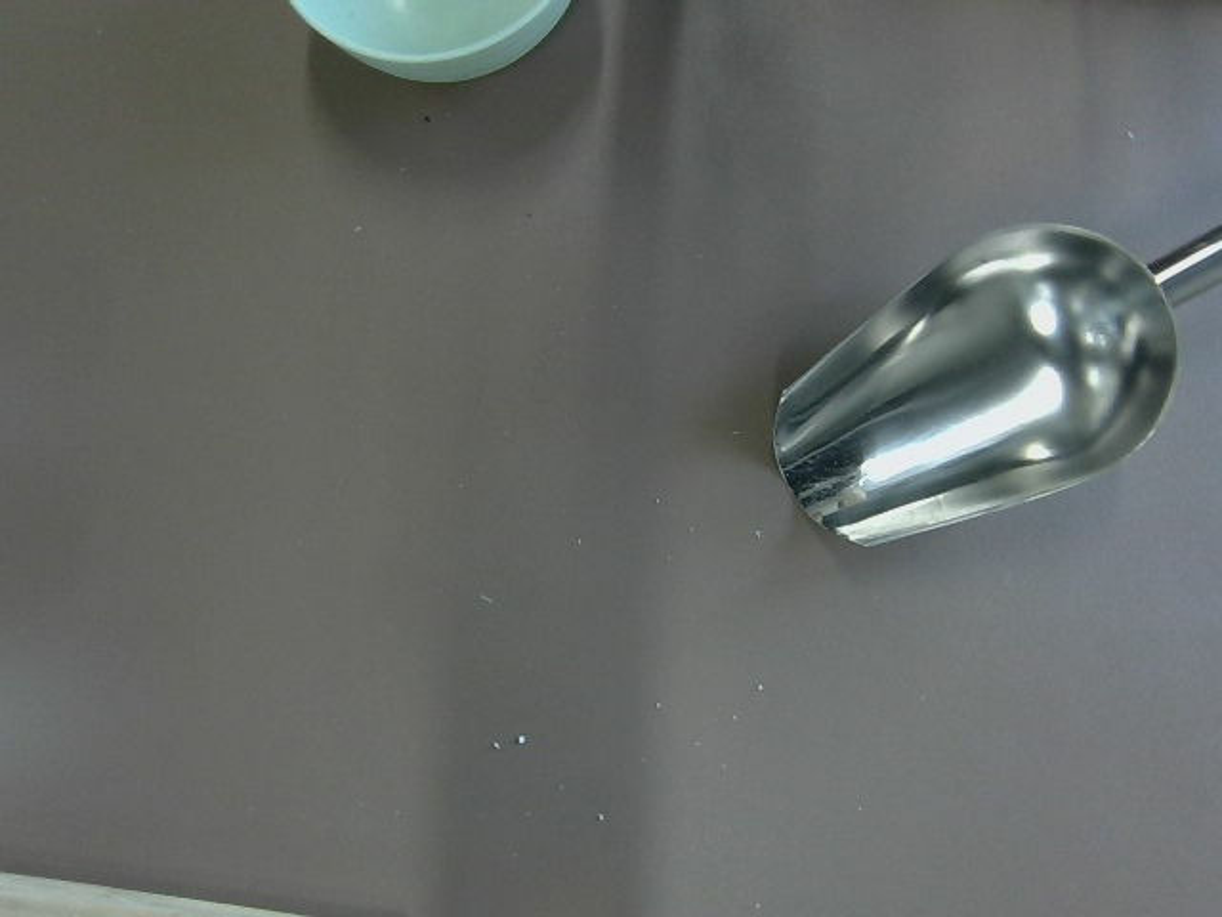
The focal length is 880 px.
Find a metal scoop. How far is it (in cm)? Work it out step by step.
Position in the image: (976, 383)
Edge pixels: (967, 250), (1048, 493)
Size in pixels = sqrt((1048 - 967)^2 + (493 - 250)^2) = 256 px
Physical size: about 9.7 cm
Depth = focal length * physical size / size in pixels = 880 * 9.7 / 256 = 33.3 cm
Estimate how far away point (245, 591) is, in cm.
38.7
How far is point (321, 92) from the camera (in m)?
0.403
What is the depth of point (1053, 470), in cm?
33.3
